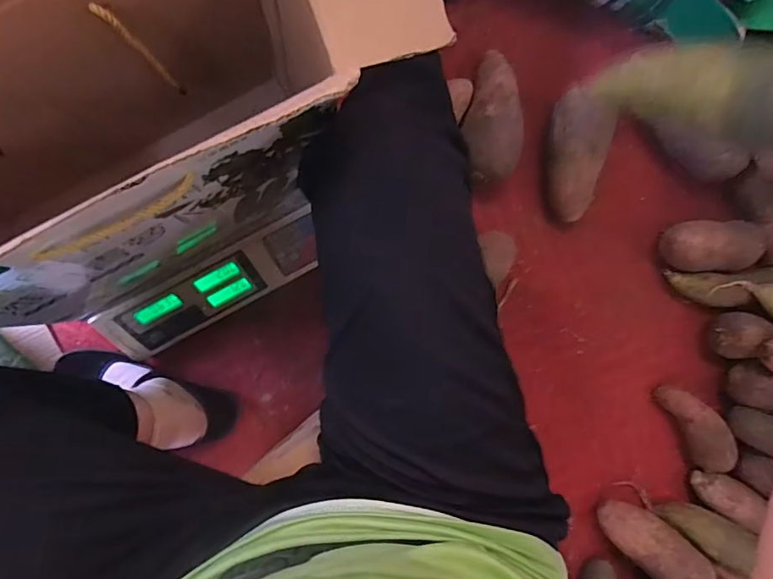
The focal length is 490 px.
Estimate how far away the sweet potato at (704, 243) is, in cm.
67.1
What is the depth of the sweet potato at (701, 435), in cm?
70.2
